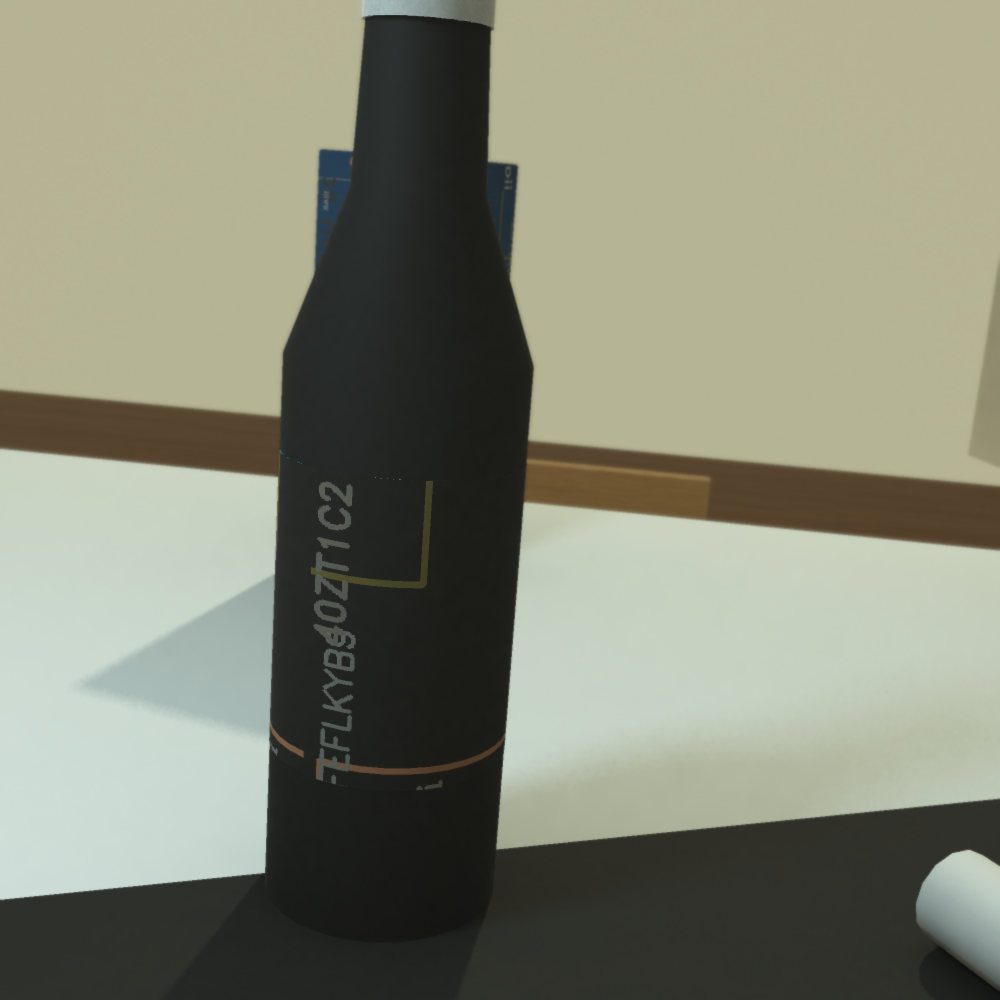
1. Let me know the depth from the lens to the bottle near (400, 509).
29.8 centimeters
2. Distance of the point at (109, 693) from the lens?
46.6 centimeters
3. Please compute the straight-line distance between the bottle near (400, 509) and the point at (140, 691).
21.2 centimeters
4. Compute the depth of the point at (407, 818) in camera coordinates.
31.6 centimeters
